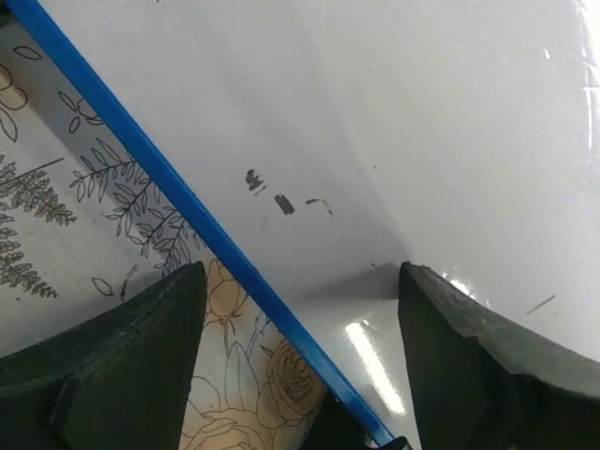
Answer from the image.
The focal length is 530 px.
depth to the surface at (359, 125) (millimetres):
142
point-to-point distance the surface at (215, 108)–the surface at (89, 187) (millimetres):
39
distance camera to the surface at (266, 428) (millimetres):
163
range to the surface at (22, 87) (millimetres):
131
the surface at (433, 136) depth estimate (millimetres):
147
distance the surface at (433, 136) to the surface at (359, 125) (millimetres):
22
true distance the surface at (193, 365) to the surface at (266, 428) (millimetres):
33
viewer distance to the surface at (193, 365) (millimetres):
149
